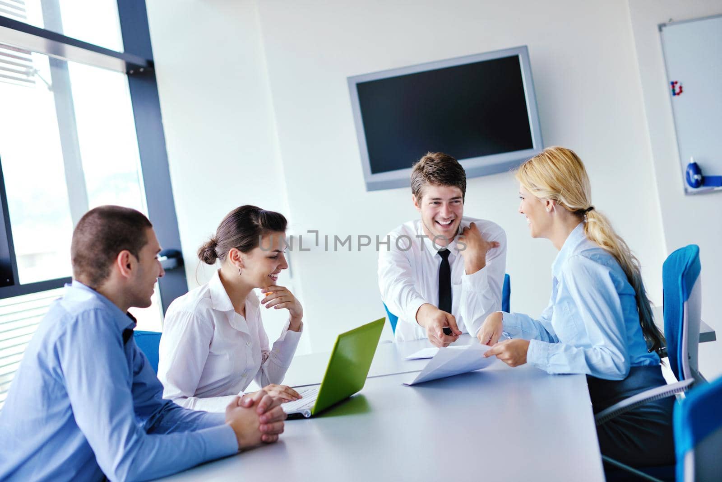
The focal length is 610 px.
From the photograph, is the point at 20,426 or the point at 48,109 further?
the point at 48,109

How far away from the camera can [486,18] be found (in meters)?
3.90

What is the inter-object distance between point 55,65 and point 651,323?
3.69m

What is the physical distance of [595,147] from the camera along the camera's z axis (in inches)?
151

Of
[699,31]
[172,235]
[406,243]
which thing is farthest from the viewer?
[172,235]

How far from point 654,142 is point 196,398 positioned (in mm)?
3127

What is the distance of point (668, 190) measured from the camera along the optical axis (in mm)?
3682

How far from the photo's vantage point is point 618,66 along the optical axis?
3775 millimetres

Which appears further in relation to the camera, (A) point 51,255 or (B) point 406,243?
(A) point 51,255

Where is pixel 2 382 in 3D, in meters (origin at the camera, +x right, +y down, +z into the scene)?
(-1.83, 0.72, 3.13)

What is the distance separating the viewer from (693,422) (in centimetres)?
71

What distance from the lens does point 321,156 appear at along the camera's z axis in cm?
414

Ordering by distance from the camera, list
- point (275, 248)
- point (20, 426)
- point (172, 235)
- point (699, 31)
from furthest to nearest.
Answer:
point (172, 235) > point (699, 31) > point (275, 248) > point (20, 426)

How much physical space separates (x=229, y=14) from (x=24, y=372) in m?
3.56

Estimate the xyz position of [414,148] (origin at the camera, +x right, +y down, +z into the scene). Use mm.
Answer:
(342, -596, 3959)

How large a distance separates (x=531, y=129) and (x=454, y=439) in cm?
288

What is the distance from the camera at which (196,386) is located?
6.20ft

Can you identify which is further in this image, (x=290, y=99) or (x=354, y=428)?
(x=290, y=99)

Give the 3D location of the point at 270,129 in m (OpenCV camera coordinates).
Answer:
(-0.64, -0.78, 4.32)

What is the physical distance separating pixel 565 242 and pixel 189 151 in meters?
3.20

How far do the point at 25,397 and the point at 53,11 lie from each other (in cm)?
333

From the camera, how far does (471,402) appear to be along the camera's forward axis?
5.04 feet

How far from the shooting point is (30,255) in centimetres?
346
